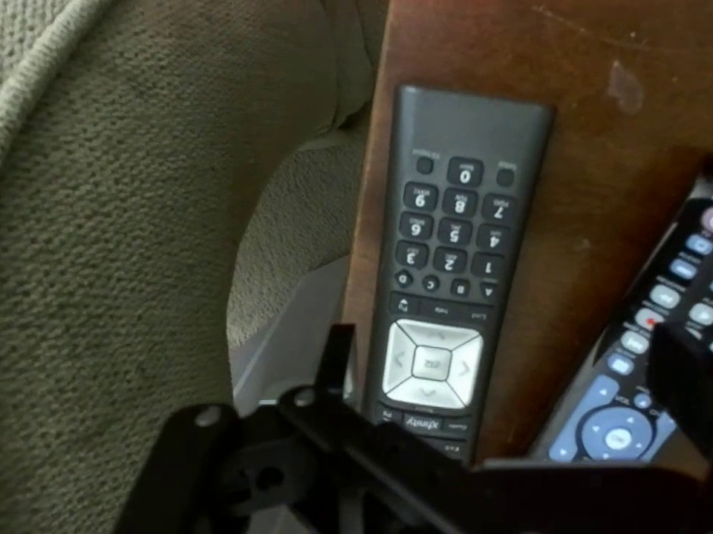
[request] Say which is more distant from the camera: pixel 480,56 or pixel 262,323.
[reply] Pixel 262,323.
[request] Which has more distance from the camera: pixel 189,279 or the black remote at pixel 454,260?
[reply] Pixel 189,279.
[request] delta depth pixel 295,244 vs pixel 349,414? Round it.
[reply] 30 inches.
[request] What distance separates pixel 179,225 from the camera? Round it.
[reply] 8 inches.
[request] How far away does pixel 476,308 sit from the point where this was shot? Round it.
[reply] 7 inches.
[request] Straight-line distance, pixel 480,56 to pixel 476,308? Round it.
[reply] 3 inches.
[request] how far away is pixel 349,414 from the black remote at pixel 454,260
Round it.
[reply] 3 inches.
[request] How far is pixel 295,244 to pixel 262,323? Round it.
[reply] 6 inches.
